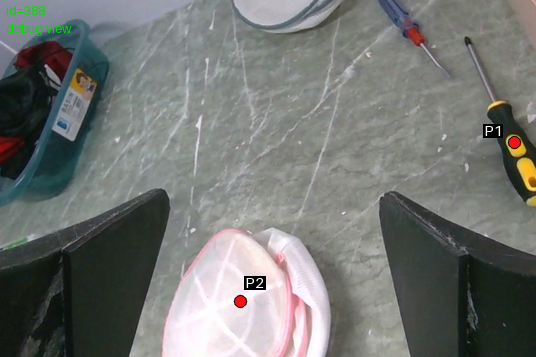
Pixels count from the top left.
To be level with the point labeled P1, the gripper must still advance 13.2 cm.
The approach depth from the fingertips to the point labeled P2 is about 3.3 cm.
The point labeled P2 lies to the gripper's left.
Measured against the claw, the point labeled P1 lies right.
